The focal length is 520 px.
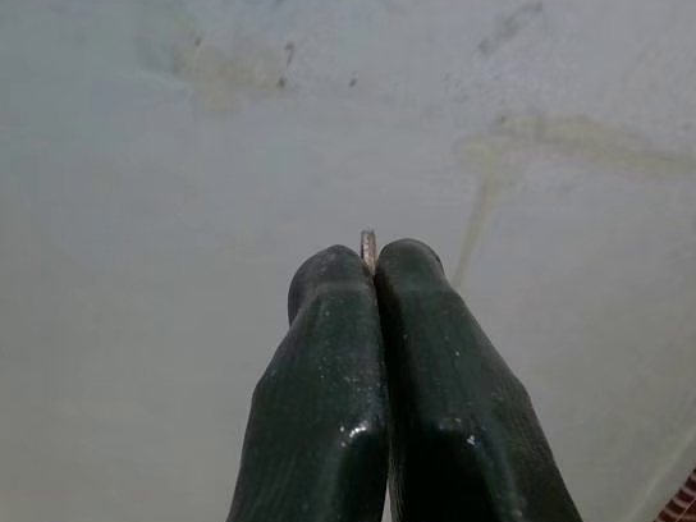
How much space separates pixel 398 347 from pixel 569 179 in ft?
1.332

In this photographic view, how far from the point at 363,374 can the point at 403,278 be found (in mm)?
24

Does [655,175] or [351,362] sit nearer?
[351,362]

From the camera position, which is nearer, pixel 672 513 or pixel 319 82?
pixel 319 82

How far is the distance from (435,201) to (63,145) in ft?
1.078

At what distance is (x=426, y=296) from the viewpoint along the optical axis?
76 millimetres

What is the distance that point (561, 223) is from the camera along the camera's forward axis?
17.58 inches

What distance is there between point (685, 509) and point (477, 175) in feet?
1.476

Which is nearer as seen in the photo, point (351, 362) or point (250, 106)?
point (351, 362)

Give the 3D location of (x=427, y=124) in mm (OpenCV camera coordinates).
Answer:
(63, -109, 414)

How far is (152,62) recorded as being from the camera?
1.335 ft

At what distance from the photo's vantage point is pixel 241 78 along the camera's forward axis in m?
0.408

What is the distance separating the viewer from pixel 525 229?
1.480 feet

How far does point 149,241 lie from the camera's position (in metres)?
0.489

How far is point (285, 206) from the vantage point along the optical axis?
45.8cm

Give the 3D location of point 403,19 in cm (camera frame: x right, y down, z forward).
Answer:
(4.1, -17.7, 37.7)

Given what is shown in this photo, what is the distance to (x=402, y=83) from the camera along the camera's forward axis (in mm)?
400

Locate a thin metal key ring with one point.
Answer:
(369, 245)
